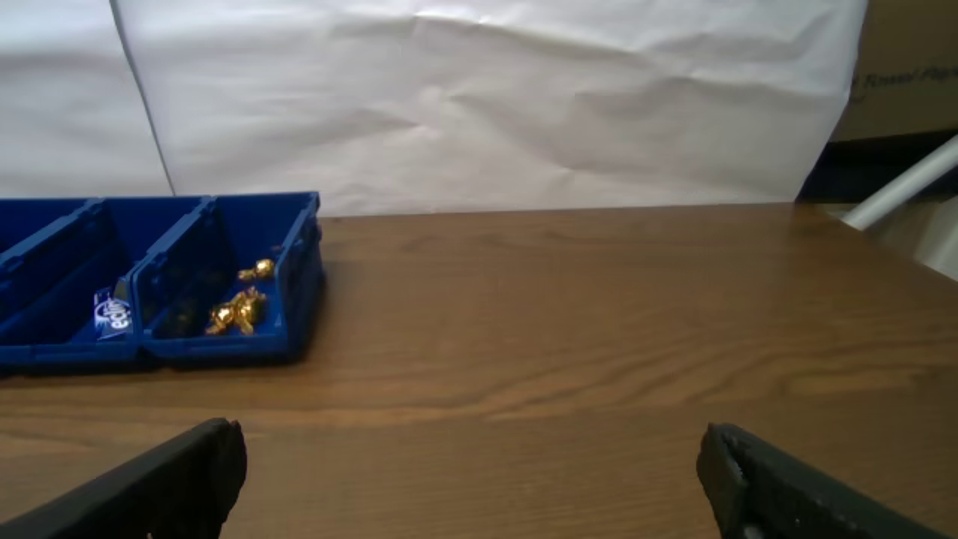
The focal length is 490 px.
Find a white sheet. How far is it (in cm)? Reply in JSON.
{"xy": [479, 104], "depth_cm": 54.4}
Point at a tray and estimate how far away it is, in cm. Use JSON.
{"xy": [225, 348], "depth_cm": 34.7}
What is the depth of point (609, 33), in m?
0.520
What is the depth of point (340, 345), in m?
0.393
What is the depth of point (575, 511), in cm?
27.2
